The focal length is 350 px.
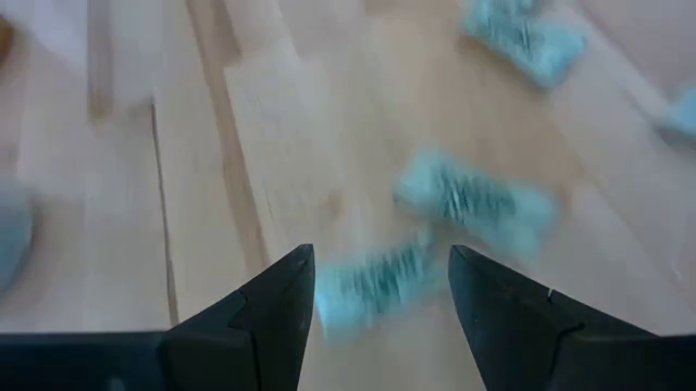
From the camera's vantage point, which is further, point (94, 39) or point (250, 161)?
point (94, 39)

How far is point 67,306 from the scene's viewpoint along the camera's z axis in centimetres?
15.7

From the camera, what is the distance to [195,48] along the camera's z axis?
21.4 cm

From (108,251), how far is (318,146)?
0.366 feet

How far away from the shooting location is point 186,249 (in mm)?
158

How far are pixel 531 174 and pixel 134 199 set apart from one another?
0.605 feet

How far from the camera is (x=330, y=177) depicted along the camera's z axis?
15.8 cm

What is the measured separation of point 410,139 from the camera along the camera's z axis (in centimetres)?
15.8

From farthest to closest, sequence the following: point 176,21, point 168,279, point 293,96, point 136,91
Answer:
point 176,21
point 136,91
point 293,96
point 168,279

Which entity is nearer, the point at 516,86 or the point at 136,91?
the point at 516,86

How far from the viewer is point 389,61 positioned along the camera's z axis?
0.589 ft

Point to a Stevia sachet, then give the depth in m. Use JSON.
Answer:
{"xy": [376, 285], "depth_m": 0.125}

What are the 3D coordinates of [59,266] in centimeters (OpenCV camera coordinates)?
(-14.0, 3.3, 16.7)

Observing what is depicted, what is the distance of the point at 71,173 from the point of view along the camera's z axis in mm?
191

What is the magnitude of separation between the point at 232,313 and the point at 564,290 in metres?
0.113

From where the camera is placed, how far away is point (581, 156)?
0.459 ft

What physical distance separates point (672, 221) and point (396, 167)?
0.102m

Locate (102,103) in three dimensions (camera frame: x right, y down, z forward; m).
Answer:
(-0.149, -0.057, 0.210)
